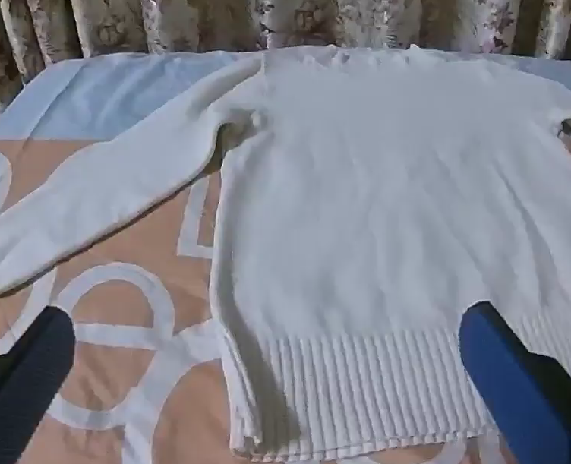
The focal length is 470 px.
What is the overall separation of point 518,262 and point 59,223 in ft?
1.331

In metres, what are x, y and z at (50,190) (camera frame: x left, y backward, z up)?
(0.240, -0.435, 0.037)

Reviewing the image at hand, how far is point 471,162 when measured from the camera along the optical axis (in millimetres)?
447

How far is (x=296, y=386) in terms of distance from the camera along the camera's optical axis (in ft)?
0.947

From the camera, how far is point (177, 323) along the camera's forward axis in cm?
33.1

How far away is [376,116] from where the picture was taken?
0.514 m

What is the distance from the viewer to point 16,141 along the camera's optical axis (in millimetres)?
501

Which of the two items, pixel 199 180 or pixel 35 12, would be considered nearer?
pixel 199 180

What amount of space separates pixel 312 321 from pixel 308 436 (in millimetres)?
87

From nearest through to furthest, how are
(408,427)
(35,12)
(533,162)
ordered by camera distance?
1. (408,427)
2. (533,162)
3. (35,12)

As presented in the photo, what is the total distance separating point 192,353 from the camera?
0.313 meters

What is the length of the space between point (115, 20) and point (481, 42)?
0.735 metres

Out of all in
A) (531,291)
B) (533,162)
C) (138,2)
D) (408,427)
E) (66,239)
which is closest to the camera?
(408,427)

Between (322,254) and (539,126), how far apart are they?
319 mm

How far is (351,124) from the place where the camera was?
0.501 meters

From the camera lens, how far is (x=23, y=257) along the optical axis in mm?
370

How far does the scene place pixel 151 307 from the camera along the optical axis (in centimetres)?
34.1

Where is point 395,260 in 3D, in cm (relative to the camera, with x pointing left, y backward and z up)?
(-8.6, -36.3, -2.4)

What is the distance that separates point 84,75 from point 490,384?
66.9 centimetres

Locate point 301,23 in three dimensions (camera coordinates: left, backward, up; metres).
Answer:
(-0.033, -0.845, 0.402)

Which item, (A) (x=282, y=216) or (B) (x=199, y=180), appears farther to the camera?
(B) (x=199, y=180)

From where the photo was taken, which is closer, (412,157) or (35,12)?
(412,157)

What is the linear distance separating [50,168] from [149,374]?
11.30 inches
